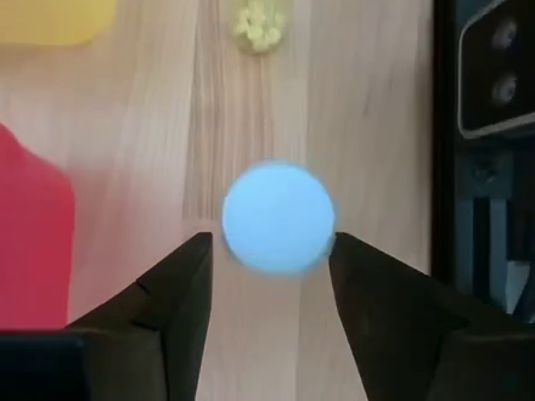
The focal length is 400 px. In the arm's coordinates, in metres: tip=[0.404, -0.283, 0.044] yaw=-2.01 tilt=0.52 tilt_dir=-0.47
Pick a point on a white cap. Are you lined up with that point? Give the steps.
White cap: at (276, 208)
Spot straight below the gripper: (269, 255)
Offset right in the picture ≈ 0.001 m
Offset up in the picture ≈ 0.012 m
Picture right, in the arm's axes = (cos(yaw), sin(yaw)) = (cos(-2.01), sin(-2.01)) = (-0.425, -0.905)
Picture up, in the arm's axes = (-sin(yaw), cos(yaw)) = (0.905, -0.425)
Move = offset right * picture right + offset up * picture up = 0.001 * (-0.425, -0.905) + 0.012 * (0.905, -0.425) = (0.010, -0.006) m
Target = tip + move = (0.404, -0.283) + (0.010, -0.006) = (0.414, -0.289) m
Distance to move = sqrt(0.010^2 + (-0.006)^2) = 0.012 m
Lined up (within 0.02 m)? 0.012 < 0.02, so yes
